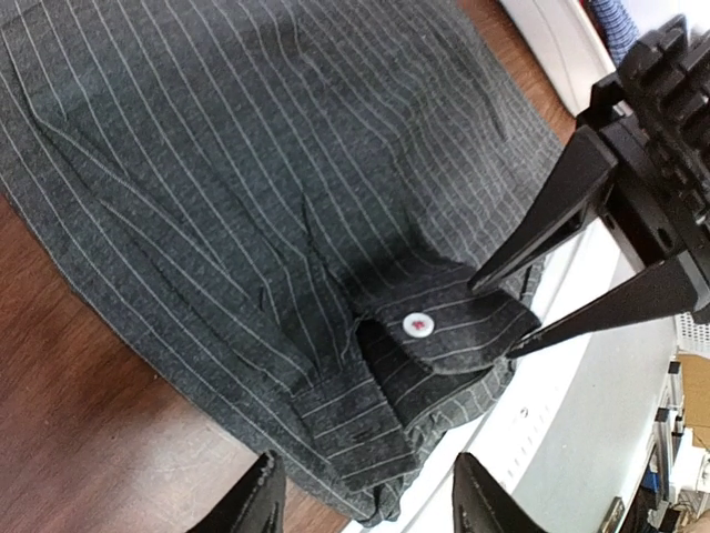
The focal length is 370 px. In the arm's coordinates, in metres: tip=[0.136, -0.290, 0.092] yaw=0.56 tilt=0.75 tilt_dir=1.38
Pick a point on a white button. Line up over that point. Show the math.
White button: pixel (417, 324)
Spot straight below the gripper: (276, 410)
Gap right in the picture ≈ 0.042 m
Gap up in the picture ≈ 0.040 m
Picture right, in the arm's axes = (cos(yaw), sin(yaw)) = (cos(0.56), sin(0.56)) = (0.847, 0.531)
Picture up, in the arm's axes = (-sin(yaw), cos(yaw)) = (-0.531, 0.847)
Move = gap right × picture right + gap up × picture up = 0.042 × (0.847, 0.531) + 0.040 × (-0.531, 0.847) = (0.014, 0.056) m
Goal = tip + move = (0.136, -0.290) + (0.014, 0.056) = (0.150, -0.234) m
Distance to move = √(0.014² + 0.056²) = 0.058 m
Lined up before moving (within 0.02 m)? 0.058 ≥ 0.02, so no
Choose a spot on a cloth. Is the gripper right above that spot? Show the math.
Cloth: pixel (260, 180)
Spot straight below the gripper: (276, 410)
Gap right in the picture ≈ -0.011 m
Gap up in the picture ≈ 0.103 m
Picture right, in the arm's axes = (cos(yaw), sin(yaw)) = (cos(0.56), sin(0.56)) = (0.847, 0.531)
Picture up, in the arm's axes = (-sin(yaw), cos(yaw)) = (-0.531, 0.847)
Move = gap right × picture right + gap up × picture up = -0.011 × (0.847, 0.531) + 0.103 × (-0.531, 0.847) = (-0.064, 0.081) m
Goal = tip + move = (0.136, -0.290) + (-0.064, 0.081) = (0.072, -0.209) m
Distance to move = √((-0.064)² + 0.081²) = 0.103 m
Lined up (within 0.02 m)? 0.103 ≥ 0.02, so no
